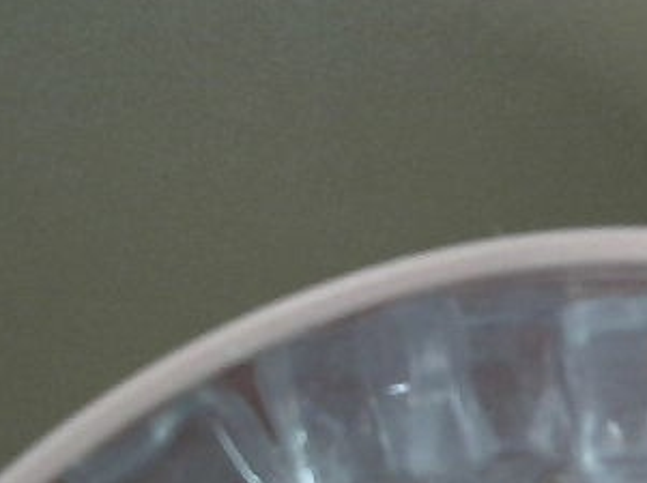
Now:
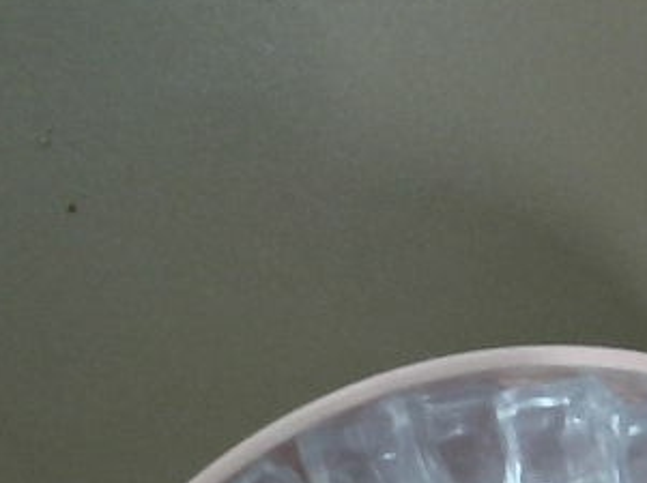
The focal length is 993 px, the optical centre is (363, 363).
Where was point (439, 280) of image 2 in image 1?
[453, 148]
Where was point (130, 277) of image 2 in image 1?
[21, 108]
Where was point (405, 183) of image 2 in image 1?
[418, 8]
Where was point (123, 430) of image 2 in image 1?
[4, 323]
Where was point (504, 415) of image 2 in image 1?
[574, 338]
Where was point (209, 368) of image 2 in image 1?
[130, 245]
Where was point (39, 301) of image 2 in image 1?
out of view
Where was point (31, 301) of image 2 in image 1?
out of view
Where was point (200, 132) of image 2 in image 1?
out of view
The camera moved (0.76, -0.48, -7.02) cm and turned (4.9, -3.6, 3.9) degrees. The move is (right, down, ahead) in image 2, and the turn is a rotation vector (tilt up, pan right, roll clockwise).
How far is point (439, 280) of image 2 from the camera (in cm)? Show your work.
Same point in image 1: (453, 148)
Lens distortion: small
Without the rotation = (453, 148) rotated by (-4.9, 3.6, -3.9) degrees = (503, 227)
Shift in x = 503 − 439 = 64 px
Pixels from centre = 503 − 363 = 140 px
Depth = (focal length × move right − pixels from centre × move ahead) / shift = (993 × 0.76 − 140 × (-7.02)) / 64 = (754.68 − (-982.8)) / 64 = 1737.48 / 64 = 27.1 cm
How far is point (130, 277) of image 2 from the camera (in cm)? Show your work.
Same point in image 1: (21, 108)
Lens distortion: small
Without the rotation = (21, 108) rotated by (-4.9, 3.6, -3.9) degrees = (81, 222)
Shift in y = 222 − 277 = -55 px
Pixels from centre = 222 − 363 = -141 px
Depth = (focal length × move down − pixels from centre × move ahead) / shift = (993 × (-0.48) − (-141) × (-7.02)) / (-55) = (-476.64 − 989.82) / (-55) = -1466.46 / (-55) = 26.7 cm
